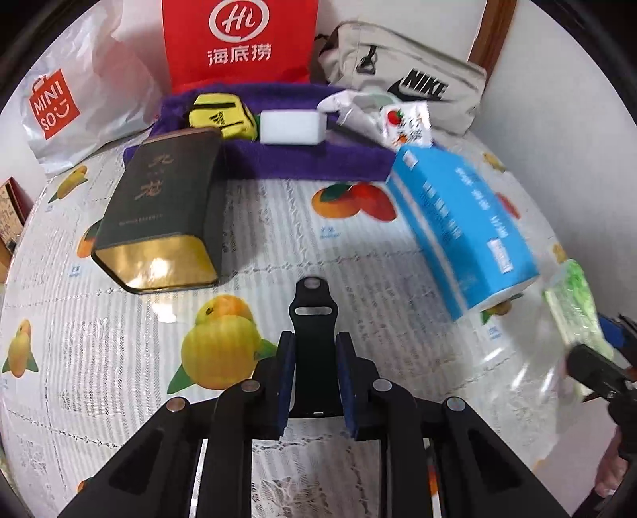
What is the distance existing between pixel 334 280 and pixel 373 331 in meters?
0.047

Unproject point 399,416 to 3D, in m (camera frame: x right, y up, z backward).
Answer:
(0.026, -0.042, -0.063)

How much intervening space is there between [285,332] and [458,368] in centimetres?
13.4

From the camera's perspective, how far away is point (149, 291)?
15.2 centimetres

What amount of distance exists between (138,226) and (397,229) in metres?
0.204

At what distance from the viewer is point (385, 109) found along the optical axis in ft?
0.803

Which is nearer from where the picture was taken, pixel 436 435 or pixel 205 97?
pixel 436 435

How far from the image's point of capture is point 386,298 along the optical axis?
17.7 cm

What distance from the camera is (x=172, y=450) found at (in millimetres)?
45

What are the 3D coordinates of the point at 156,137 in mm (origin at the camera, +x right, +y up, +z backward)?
(-134, 118, -150)

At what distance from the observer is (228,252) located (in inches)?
7.04

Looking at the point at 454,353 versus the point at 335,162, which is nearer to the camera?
the point at 454,353

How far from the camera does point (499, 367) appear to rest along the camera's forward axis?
155 millimetres

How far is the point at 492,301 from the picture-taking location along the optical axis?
0.504 ft

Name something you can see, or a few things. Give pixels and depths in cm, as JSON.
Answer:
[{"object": "purple towel", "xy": [302, 159], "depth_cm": 20.8}, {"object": "black strap", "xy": [313, 318], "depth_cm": 13.3}]

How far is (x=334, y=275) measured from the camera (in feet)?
0.593

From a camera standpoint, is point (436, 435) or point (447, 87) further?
point (447, 87)

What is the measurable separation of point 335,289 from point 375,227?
76 mm
